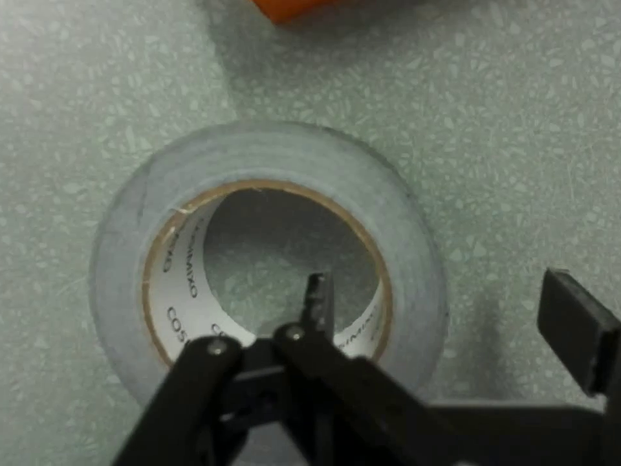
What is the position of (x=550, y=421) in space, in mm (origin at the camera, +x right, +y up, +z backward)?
(46, -36, -88)

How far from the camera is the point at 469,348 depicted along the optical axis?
0.663ft

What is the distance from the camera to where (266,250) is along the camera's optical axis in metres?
0.205

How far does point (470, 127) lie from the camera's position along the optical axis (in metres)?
0.182

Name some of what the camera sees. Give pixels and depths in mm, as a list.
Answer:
- tape roll [267, 153]: 144 mm

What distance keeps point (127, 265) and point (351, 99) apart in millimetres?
102

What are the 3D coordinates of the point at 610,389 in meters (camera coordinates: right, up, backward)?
(0.057, -0.030, -0.087)

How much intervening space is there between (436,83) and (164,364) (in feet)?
0.468

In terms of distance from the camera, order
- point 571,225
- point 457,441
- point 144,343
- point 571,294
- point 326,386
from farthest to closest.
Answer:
point 571,225 → point 144,343 → point 571,294 → point 326,386 → point 457,441

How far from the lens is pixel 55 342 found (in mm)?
228

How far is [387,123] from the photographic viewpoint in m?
0.186

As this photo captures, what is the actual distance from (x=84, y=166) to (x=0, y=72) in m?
0.048

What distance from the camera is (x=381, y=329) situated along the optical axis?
15.3 centimetres

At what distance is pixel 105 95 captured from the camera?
0.654 ft

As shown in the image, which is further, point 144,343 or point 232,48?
point 232,48

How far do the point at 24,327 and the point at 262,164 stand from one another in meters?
0.157

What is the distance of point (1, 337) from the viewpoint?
0.231 metres

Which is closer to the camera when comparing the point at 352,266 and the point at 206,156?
the point at 206,156
